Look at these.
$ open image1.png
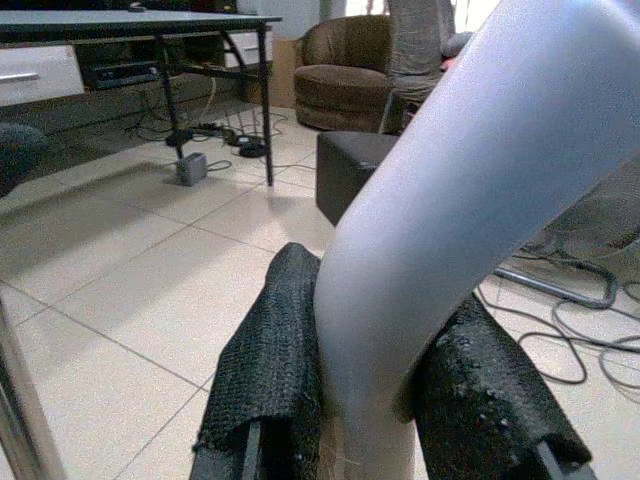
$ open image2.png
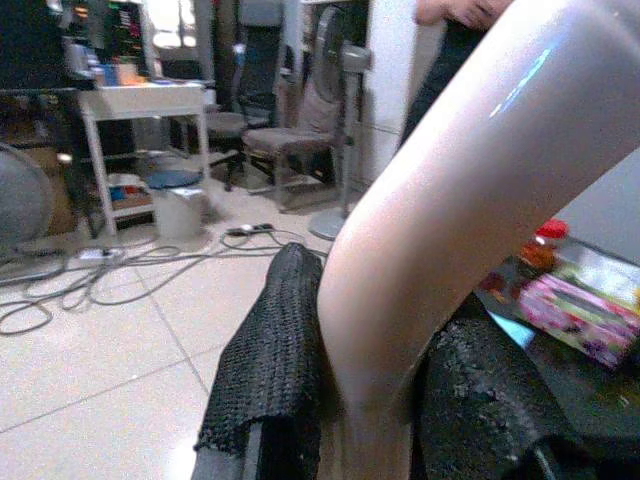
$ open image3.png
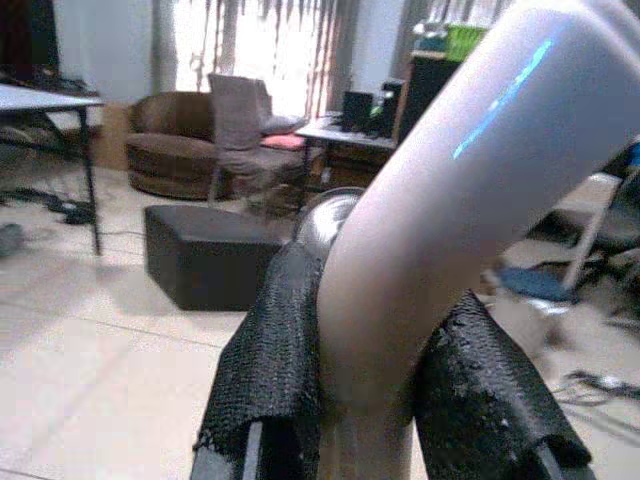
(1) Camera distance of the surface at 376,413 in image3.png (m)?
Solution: About 0.070 m
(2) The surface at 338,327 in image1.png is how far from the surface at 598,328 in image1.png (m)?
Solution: About 1.142 m
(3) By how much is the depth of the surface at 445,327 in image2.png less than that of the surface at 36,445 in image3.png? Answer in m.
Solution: 0.802 m
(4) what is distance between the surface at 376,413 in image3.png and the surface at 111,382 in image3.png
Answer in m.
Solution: About 1.150 m
